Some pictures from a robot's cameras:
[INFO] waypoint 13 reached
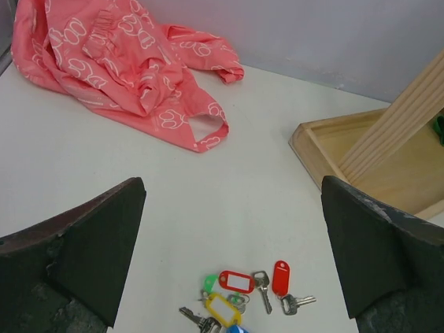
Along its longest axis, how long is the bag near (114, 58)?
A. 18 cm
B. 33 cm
B. 33 cm

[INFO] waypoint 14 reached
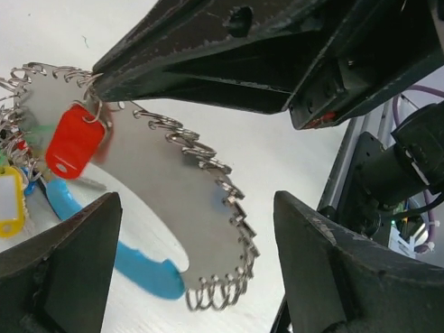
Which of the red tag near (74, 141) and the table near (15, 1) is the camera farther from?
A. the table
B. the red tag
A. the table

